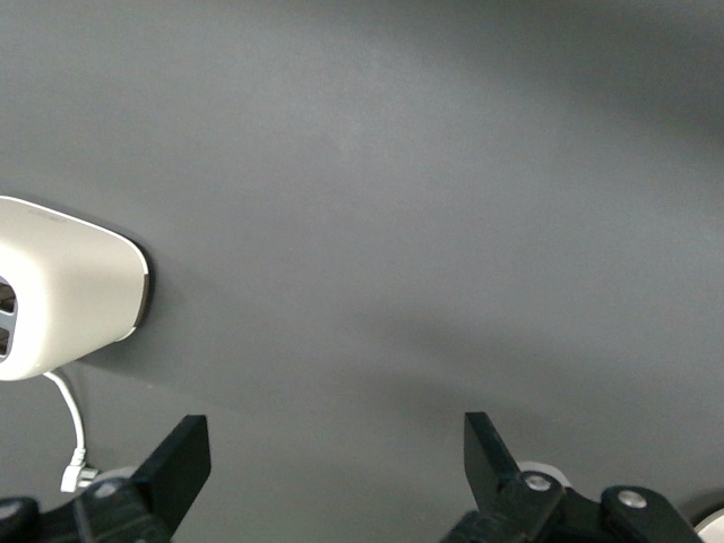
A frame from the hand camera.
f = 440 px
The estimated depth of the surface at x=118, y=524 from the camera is 93 mm.
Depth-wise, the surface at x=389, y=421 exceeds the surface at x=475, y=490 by 402 mm.
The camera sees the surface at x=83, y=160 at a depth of 520 mm.
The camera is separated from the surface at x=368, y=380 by 531 mm.
